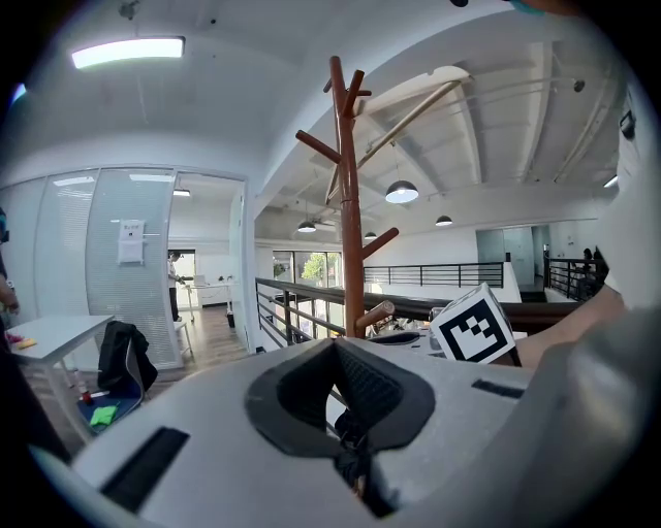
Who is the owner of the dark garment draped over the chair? The photo does not show who owns the garment, so I cannot tell.
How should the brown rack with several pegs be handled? Hold it by its upright post, keeping it steady.
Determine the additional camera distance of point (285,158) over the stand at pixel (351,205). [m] 1.06 m
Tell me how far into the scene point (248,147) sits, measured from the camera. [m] 1.83 m
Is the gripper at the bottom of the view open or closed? The gripper appears to be partly open, with a gap between its dark fingers.
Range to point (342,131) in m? 0.25 m
